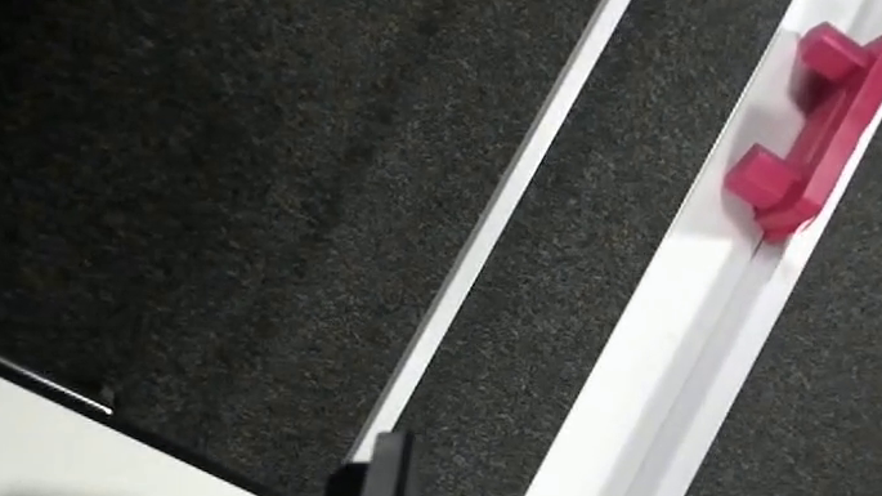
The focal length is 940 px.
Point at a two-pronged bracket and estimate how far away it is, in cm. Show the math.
Position in the image: (841, 138)
Edges: (757, 225), (857, 43)
Span in pixels = √((857 - 757)² + (225 - 43)²) = 208 px
Real span ≈ 12.1 cm
Distance from the camera = focal length · real span / span in pixels = 940 · 12.1 / 208 = 54.7 cm
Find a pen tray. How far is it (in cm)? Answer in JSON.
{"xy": [645, 412], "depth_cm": 56.0}
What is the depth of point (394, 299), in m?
1.139
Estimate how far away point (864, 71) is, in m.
0.560
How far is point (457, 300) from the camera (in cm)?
99.3
